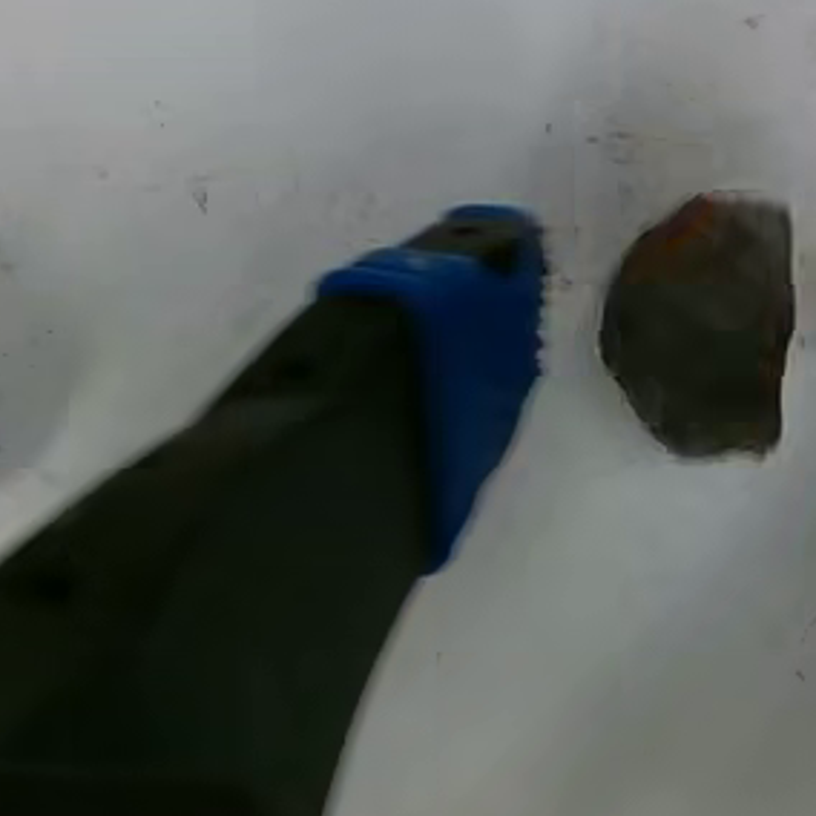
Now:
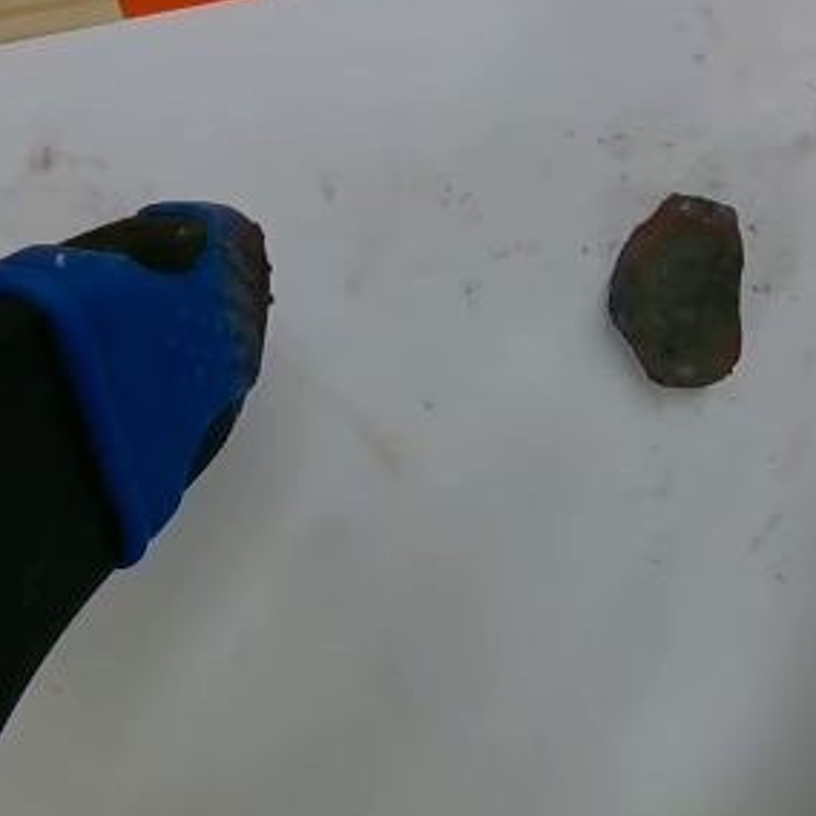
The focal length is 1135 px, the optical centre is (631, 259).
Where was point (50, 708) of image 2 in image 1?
out of view
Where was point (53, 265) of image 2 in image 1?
on the gripper
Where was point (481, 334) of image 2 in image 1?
hidden
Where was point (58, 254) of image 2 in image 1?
on the gripper
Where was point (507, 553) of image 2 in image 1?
[453, 639]
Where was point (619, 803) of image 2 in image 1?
out of view
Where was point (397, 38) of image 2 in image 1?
out of view
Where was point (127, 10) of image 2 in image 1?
out of view
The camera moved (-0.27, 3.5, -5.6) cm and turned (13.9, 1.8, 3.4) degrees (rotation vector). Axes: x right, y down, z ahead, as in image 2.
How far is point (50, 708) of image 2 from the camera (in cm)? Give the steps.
Same point in image 1: out of view, so can't triangulate
Depth ~ 17.7 cm
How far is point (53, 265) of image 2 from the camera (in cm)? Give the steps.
Same point in image 1: it moves with the camera, so can't triangulate
Depth ~ 8.6 cm
